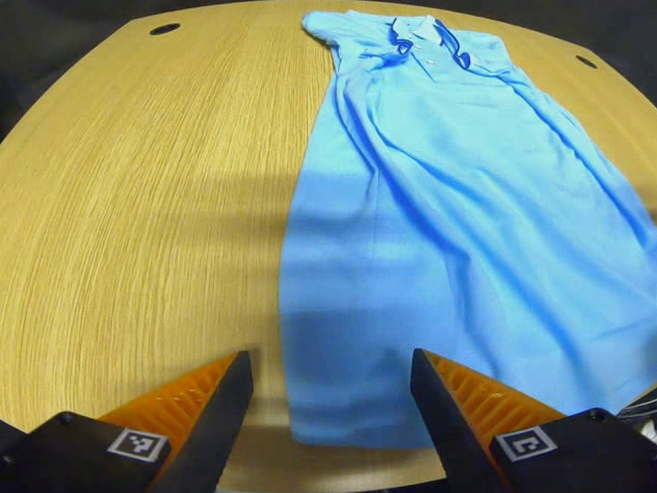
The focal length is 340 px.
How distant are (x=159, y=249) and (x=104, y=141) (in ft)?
0.537

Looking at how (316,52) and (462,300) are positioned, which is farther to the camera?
(316,52)

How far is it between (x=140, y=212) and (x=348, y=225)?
0.490ft

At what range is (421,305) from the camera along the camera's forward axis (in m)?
0.185

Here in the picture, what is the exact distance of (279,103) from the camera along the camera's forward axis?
279 millimetres

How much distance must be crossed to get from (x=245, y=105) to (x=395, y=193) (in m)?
0.172

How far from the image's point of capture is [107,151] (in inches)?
9.65

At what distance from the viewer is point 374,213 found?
21.6cm

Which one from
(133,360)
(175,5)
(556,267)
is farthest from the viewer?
(175,5)

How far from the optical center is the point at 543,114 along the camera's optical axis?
0.946 ft

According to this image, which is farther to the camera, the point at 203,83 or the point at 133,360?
the point at 203,83

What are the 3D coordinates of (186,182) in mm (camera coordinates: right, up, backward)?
(-106, 53, -228)

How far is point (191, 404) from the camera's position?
101mm

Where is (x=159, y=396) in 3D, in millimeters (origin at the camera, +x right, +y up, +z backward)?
(-63, -66, -102)

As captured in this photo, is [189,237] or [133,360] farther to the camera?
[189,237]

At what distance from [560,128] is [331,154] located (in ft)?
0.850

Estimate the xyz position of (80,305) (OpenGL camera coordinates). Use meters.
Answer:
(-0.164, -0.048, -0.174)

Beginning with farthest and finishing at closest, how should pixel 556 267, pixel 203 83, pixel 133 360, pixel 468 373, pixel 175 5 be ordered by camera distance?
pixel 175 5, pixel 203 83, pixel 556 267, pixel 133 360, pixel 468 373

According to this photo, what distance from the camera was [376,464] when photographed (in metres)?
0.138

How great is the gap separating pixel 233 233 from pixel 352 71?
0.756ft

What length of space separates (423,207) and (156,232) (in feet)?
0.596

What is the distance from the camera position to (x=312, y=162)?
239 millimetres

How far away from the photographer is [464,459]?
0.076 m
